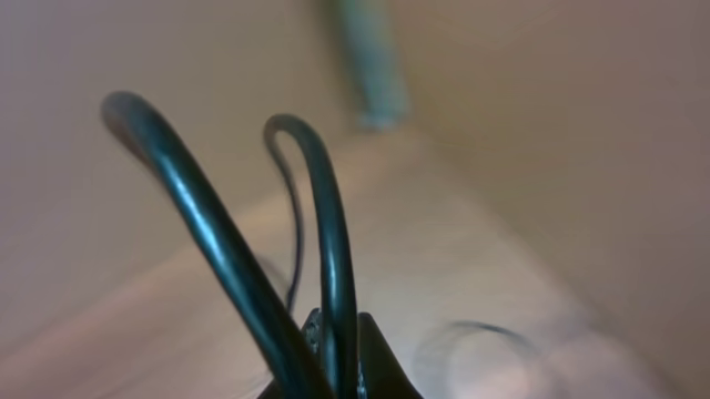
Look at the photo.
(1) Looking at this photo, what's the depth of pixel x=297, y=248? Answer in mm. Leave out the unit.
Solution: 492
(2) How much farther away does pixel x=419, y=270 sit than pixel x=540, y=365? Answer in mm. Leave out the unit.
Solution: 85
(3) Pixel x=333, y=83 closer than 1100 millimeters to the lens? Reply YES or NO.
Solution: YES
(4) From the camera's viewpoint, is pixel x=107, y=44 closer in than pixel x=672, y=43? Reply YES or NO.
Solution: NO
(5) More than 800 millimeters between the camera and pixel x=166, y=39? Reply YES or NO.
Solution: NO
